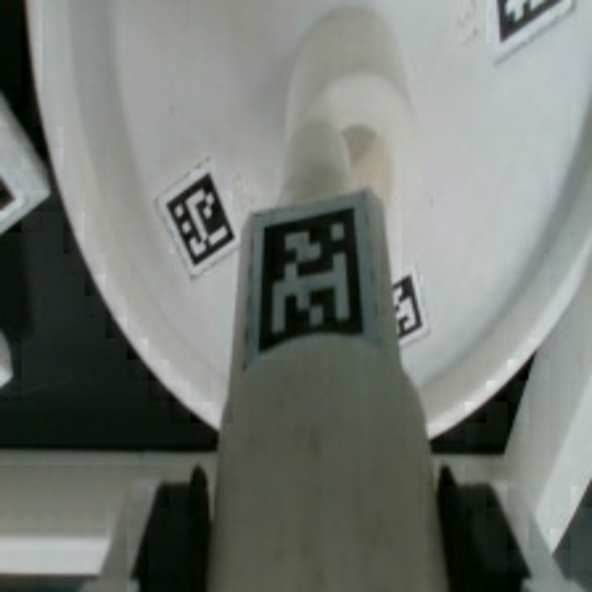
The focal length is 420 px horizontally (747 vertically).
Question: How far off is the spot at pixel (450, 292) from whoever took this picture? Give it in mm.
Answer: 195 millimetres

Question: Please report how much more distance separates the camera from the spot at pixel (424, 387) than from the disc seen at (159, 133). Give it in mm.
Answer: 59 millimetres

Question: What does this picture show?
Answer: A close-up from a gripper camera shows a pale grey part with a black-and-white square marker on it, in front of a large round white dish-like object that carries more markers.

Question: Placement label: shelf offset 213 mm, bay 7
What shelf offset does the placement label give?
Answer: The shelf offset is 213 mm.

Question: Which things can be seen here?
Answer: A large round white object, a pale grey part in front of it, several black-and-white square markers, and dark gripper parts along the bottom edge.

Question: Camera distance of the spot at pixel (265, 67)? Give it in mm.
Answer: 152 millimetres

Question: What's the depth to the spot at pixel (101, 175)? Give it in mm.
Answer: 159 millimetres

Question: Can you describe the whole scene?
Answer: A large, round, white object with a raised rim fills much of the view, and several black-and-white square markers are stuck to it. A pale grey part with its own marker stands in front of it, reaching up from the bottom of the picture between dark gripper parts. The background at the left is dark, with part of another pale object bearing a marker at the edge.

